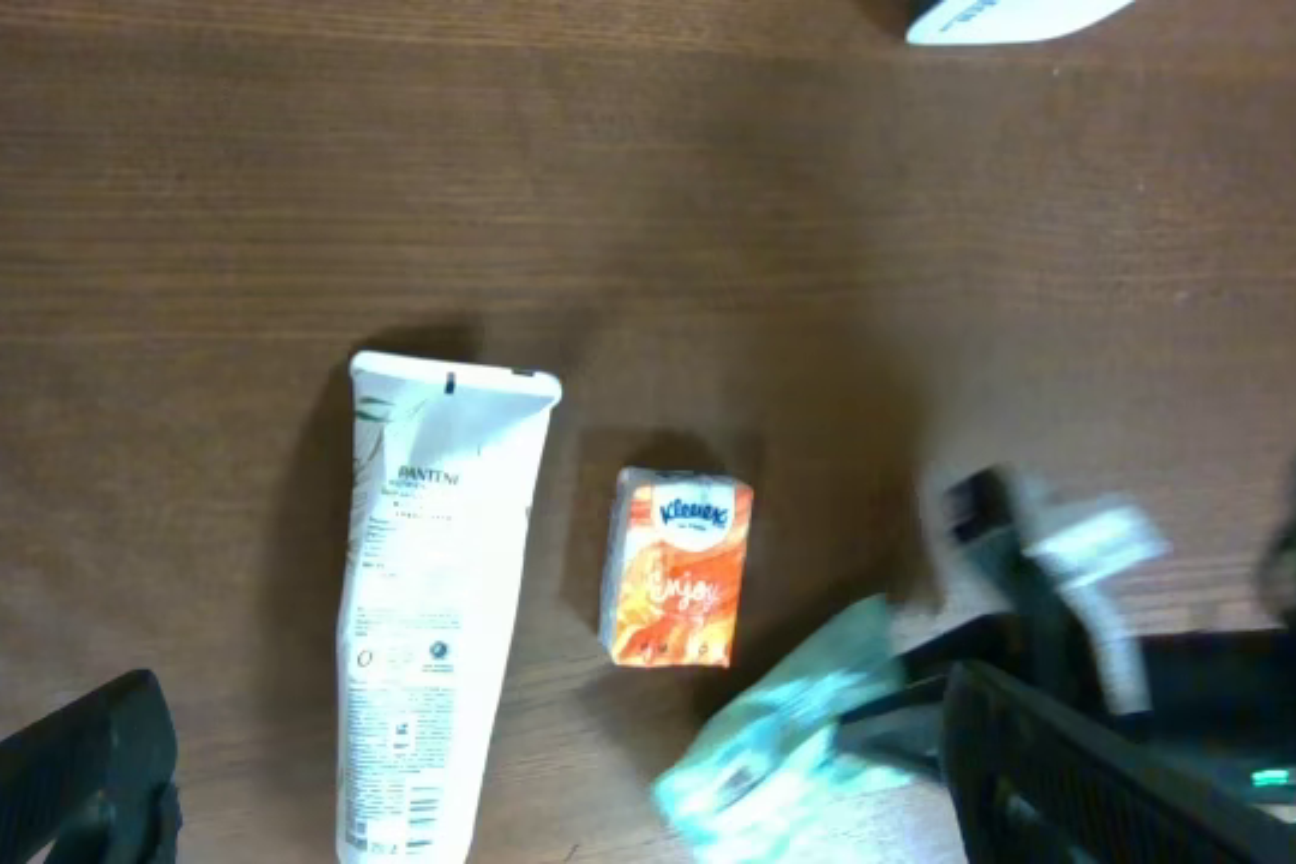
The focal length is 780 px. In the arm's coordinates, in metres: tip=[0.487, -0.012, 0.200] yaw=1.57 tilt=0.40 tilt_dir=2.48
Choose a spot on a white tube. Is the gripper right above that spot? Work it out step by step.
White tube: at (450, 416)
Going straight down, the gripper lands at: (426, 460)
Offset right in the image ≈ 0.009 m
Offset up in the image ≈ 0.014 m
Image right, in the arm's axes = (cos(yaw), sin(yaw)) = (cos(1.57), sin(1.57)) = (0.001, 1.000)
Image up, in the arm's axes = (-sin(yaw), cos(yaw)) = (-1.000, 0.001)
Move = offset right · image right + offset up · image up = 0.009 · (0.001, 1.000) + 0.014 · (-1.000, 0.001) = (-0.014, 0.009) m
Target = tip + move = (0.487, -0.012) + (-0.014, 0.009) = (0.473, -0.003) m
Distance to move = √((-0.014)² + 0.009²) = 0.017 m
Lined up (within 0.02 m)? 0.017 < 0.02, so yes
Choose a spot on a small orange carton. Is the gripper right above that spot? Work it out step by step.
Small orange carton: at (680, 512)
Going straight down, the gripper lands at: (426, 460)
Offset right in the image ≈ 0.096 m
Offset up in the image ≈ -0.025 m
Image right, in the arm's axes = (cos(yaw), sin(yaw)) = (cos(1.57), sin(1.57)) = (0.001, 1.000)
Image up, in the arm's axes = (-sin(yaw), cos(yaw)) = (-1.000, 0.001)
Move = offset right · image right + offset up · image up = 0.096 · (0.001, 1.000) + (-0.025) · (-1.000, 0.001) = (0.025, 0.096) m
Target = tip + move = (0.487, -0.012) + (0.025, 0.096) = (0.512, 0.084) m
Distance to move = √(0.025² + 0.096²) = 0.099 m
Lined up (within 0.02 m)? 0.099 ≥ 0.02, so no
